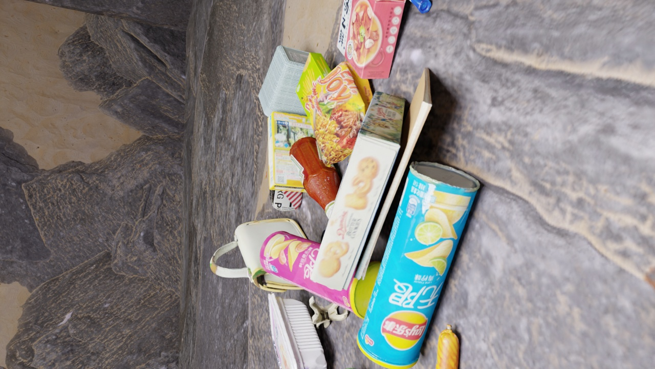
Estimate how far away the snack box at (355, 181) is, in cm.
55.1
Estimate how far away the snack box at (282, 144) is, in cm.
83.7
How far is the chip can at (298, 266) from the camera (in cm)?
64.1
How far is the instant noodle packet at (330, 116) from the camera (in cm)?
67.3
